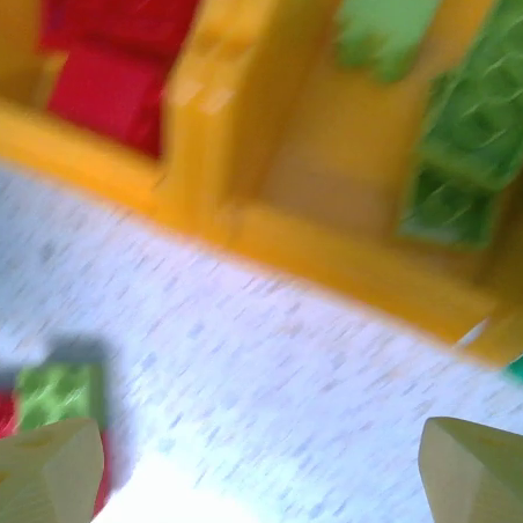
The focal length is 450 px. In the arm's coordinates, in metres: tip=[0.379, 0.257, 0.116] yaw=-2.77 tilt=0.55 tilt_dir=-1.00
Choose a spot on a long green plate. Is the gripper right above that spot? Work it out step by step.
Long green plate: at (494, 94)
Going straight down, the gripper lands at: (288, 369)
Error right in the picture: about 0.072 m
Error up in the picture: about 0.096 m
Picture right, in the arm's axes = (cos(yaw), sin(yaw)) = (cos(-2.77), sin(-2.77)) = (-0.932, -0.363)
Picture up, in the arm's axes = (-sin(yaw), cos(yaw)) = (0.363, -0.932)
Move = error right * picture right + error up * picture up = 0.072 * (-0.932, -0.363) + 0.096 * (0.363, -0.932) = (-0.032, -0.116) m
New position = tip + move = (0.379, 0.257) + (-0.032, -0.116) = (0.347, 0.141) m
Distance to move = sqrt((-0.032)^2 + (-0.116)^2) = 0.120 m
Lined up (within 0.02 m)? 0.120 >= 0.02, so no
